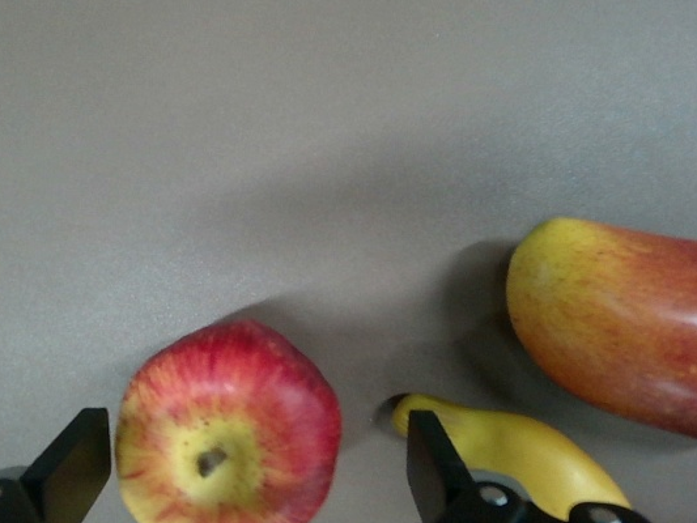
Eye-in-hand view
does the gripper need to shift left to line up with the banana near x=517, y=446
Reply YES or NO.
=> NO.
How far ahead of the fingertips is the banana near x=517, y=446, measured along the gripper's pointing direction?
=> It's 12 mm.
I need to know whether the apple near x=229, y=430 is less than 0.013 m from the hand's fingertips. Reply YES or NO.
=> NO.
